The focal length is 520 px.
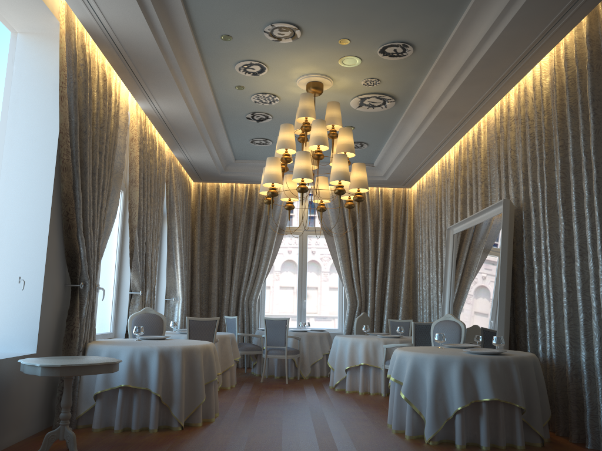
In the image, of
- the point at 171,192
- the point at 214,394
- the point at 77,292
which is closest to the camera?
the point at 77,292

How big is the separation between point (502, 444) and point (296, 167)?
3609 millimetres

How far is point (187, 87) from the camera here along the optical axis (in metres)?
6.90

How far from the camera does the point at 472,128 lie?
8.23m

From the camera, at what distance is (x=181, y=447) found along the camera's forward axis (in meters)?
4.62

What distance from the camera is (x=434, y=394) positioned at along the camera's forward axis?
5000 millimetres

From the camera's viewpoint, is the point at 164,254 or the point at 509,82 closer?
the point at 509,82

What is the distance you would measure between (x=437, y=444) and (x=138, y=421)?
2.92 meters

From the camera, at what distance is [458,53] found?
6114 millimetres

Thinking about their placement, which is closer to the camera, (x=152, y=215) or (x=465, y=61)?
(x=465, y=61)

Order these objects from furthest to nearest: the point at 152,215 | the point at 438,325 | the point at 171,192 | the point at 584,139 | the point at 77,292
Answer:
the point at 171,192
the point at 152,215
the point at 438,325
the point at 77,292
the point at 584,139

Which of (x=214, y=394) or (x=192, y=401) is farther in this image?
(x=214, y=394)

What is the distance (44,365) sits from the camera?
13.3ft

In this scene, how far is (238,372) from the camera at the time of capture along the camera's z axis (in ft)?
33.8

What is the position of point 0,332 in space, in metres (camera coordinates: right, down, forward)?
(-2.88, 1.03, 5.00)

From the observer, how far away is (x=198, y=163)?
10287mm

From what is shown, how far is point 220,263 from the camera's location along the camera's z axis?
11729 mm

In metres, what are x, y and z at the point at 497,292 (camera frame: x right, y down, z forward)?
(2.42, 0.83, 6.41)

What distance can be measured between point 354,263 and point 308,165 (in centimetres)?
562

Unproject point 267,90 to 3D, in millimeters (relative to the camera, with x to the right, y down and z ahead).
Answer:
(-481, -1929, 7422)

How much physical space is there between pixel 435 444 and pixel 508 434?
71 centimetres

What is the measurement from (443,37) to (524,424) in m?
4.19

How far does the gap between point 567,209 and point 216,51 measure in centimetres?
438
